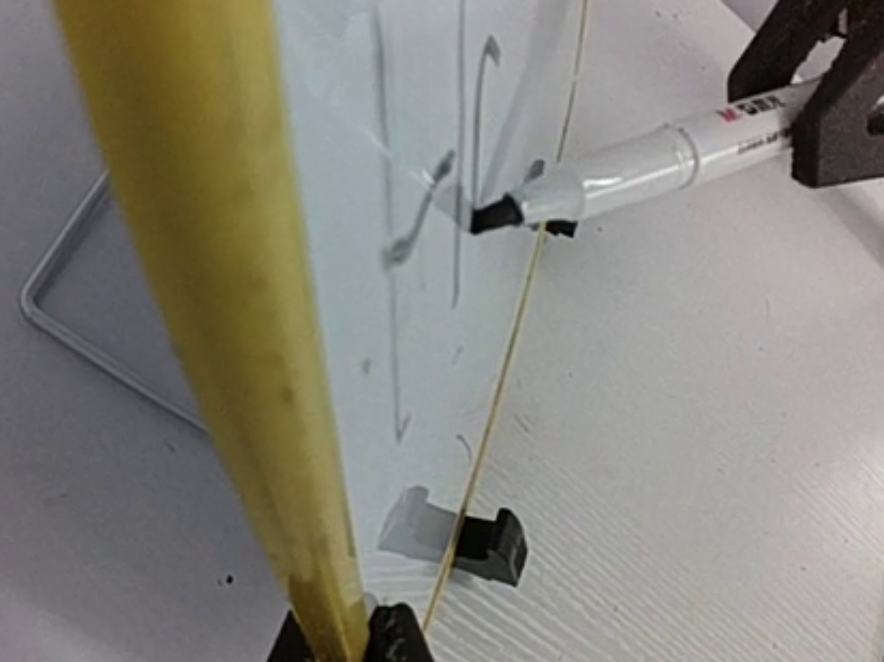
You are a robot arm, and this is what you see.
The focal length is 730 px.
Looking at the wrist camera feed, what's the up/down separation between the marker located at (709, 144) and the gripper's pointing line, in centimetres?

6.1 centimetres up.

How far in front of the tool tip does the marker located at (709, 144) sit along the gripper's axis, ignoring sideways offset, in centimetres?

3.1 centimetres.

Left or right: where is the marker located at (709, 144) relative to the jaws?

Right.

